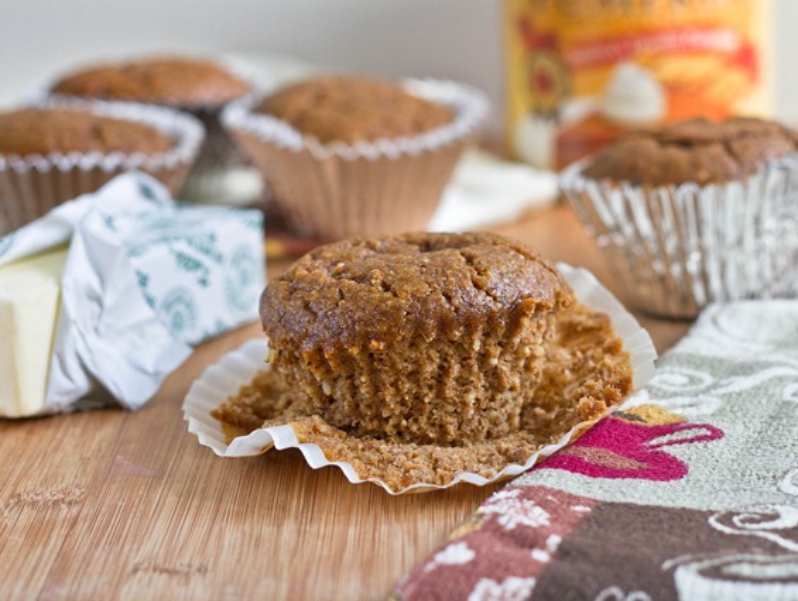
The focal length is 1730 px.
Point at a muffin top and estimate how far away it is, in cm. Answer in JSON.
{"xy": [407, 289], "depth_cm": 36.5}
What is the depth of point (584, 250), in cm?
52.3
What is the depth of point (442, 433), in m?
0.38
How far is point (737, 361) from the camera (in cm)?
40.4
